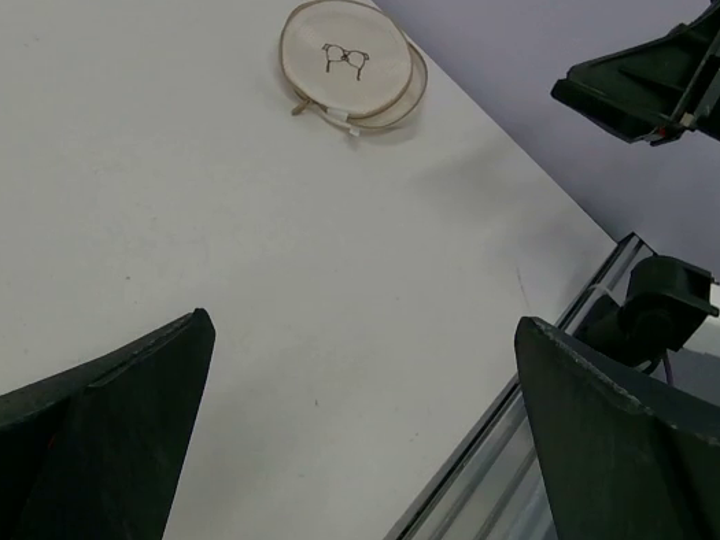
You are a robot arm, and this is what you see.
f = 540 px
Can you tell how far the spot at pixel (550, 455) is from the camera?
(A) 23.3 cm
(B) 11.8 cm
B
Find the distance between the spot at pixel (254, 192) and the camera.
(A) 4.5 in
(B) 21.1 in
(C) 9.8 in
B
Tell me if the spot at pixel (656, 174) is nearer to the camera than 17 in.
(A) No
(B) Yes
A
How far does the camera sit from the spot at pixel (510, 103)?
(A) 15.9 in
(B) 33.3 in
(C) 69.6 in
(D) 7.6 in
B
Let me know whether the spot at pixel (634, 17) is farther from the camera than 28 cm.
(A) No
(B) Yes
B
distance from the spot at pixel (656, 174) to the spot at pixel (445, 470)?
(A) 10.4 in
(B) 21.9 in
B
